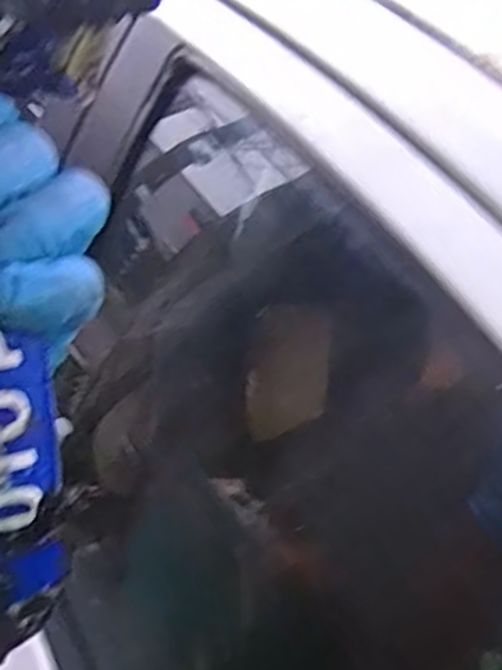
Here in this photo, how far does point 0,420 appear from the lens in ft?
0.692

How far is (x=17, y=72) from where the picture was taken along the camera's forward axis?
235mm

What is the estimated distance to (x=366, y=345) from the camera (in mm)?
1814

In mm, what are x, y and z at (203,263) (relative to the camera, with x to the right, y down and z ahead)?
(-144, -222, 2433)

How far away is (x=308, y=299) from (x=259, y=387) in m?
1.629

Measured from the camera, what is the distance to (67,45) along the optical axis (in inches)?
9.56

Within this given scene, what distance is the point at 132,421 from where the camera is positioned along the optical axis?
2420 millimetres

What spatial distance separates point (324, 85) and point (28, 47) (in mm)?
276

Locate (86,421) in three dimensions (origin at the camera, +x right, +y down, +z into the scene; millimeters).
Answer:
(-495, 255, 2452)

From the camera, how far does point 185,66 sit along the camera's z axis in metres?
0.596

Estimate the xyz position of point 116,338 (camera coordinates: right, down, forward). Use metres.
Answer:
(-0.410, 0.004, 2.458)

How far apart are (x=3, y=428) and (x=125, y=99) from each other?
46.6 cm

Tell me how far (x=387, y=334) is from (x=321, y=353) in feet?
3.054

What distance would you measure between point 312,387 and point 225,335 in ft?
5.105

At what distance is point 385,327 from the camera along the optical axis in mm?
1755

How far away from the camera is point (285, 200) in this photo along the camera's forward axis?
7.850ft

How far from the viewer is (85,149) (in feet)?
2.128

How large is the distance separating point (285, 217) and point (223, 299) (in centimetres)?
30.9
